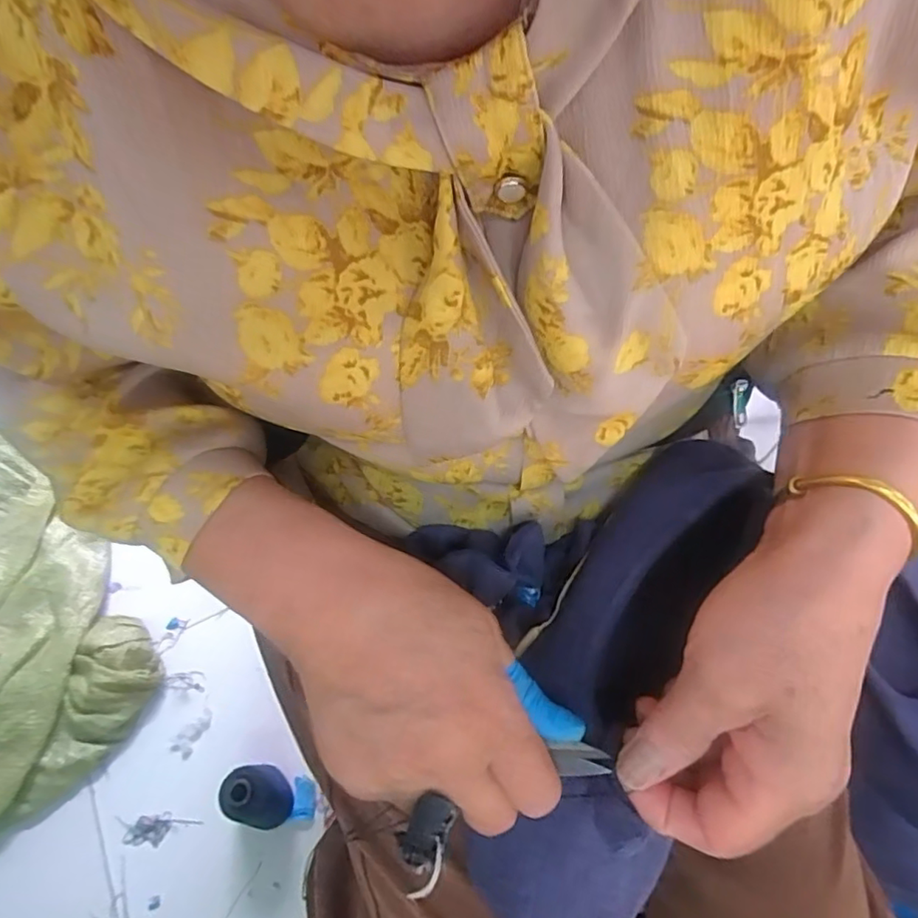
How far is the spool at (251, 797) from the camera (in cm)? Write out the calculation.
Edge pixels: (217, 797), (294, 797)
Actual size ≈ 8.4 cm
Apparent size = 294 - 217 = 77 px
Focal length ≈ 580 px
Depth = focal length · actual size / apparent size = 580 · 8.4 / 77 = 63.3 cm
